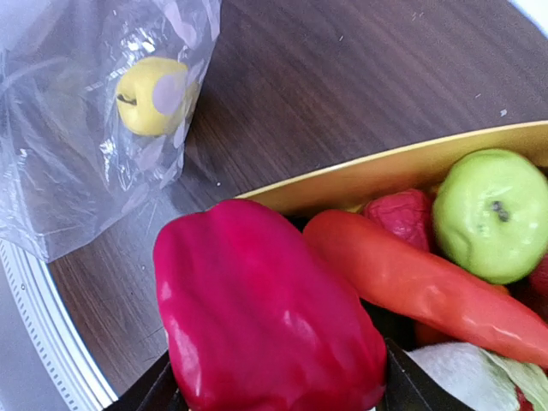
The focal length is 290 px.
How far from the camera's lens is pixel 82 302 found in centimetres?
28.7

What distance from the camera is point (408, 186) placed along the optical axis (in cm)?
17.6

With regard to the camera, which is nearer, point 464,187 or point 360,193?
point 464,187

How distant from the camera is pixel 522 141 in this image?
4.90 inches

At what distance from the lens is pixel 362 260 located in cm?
14.3

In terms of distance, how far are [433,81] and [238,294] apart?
268mm

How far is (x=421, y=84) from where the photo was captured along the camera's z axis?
23.9cm

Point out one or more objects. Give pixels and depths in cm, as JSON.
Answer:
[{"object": "red pepper", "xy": [265, 313], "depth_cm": 7.5}, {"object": "green ball", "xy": [497, 212], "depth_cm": 11.7}]

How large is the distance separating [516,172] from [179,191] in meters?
0.27

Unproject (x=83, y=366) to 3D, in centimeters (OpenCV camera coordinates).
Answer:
(-25.5, 21.4, 27.9)

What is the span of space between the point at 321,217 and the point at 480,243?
91mm

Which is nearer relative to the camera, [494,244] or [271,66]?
[494,244]

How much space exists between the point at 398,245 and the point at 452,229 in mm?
31

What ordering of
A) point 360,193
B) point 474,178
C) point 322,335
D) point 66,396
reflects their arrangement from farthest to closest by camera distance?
1. point 66,396
2. point 360,193
3. point 474,178
4. point 322,335

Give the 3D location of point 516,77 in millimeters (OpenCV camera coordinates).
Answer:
(256, -136, 218)

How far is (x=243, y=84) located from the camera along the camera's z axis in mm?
273

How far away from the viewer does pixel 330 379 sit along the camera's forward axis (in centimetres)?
6.6

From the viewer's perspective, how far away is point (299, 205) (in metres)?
0.17
